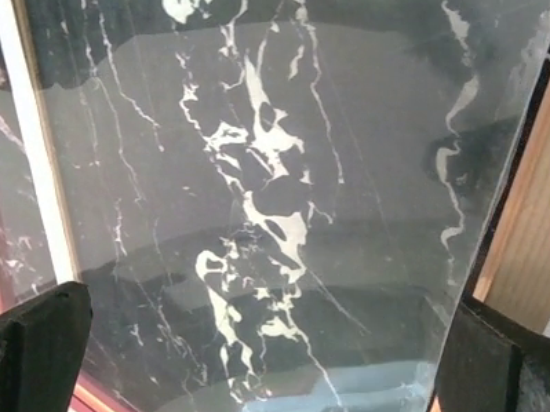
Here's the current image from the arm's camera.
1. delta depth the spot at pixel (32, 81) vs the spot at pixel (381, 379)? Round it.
4 centimeters.
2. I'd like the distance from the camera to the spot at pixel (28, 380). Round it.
11 centimeters.
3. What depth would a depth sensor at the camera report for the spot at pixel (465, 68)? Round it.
14 centimeters.
